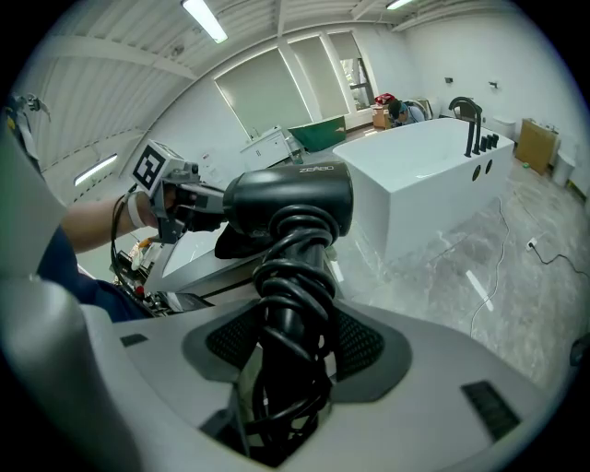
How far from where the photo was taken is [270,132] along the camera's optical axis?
2.53 meters

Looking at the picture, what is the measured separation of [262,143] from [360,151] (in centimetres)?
260.6

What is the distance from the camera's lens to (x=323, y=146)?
108.01 inches

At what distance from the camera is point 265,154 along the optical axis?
2.84 m

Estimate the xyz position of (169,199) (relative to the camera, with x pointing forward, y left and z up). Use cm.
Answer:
(16.3, 18.8, 4.8)

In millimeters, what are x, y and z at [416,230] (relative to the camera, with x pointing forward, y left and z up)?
(632, -682, 6)

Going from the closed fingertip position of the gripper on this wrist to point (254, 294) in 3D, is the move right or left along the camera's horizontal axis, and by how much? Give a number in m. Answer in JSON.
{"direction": "left", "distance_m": 0.087}

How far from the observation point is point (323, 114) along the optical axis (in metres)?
2.82

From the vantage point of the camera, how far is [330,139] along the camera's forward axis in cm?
268.3

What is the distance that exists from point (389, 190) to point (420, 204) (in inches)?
8.58

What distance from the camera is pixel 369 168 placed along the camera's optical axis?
0.62 meters

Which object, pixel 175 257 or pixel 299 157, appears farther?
pixel 299 157

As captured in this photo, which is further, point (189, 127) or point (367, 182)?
point (189, 127)

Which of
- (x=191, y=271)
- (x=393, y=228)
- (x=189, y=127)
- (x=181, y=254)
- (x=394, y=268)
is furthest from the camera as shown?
(x=189, y=127)

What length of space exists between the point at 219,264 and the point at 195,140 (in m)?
4.05

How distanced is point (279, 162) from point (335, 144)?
1376 millimetres

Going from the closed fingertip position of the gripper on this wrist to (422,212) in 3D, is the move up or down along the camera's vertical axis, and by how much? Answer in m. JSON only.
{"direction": "up", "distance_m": 0.150}

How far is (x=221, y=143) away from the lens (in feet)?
9.37

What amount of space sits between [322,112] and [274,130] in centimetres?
142.1

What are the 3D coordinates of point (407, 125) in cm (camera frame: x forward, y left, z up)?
(83.8, -99.2, 93.9)

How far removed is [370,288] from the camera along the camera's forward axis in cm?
78.9

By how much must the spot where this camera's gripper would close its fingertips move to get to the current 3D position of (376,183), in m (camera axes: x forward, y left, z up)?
(0.435, -0.368, 0.265)

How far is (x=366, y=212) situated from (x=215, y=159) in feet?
12.23

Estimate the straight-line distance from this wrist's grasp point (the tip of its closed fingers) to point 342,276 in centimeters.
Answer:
92.8

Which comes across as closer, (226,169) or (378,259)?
(378,259)

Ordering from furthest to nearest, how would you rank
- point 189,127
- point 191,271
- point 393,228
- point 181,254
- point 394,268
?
point 189,127
point 394,268
point 393,228
point 181,254
point 191,271

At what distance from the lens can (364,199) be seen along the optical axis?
759 millimetres
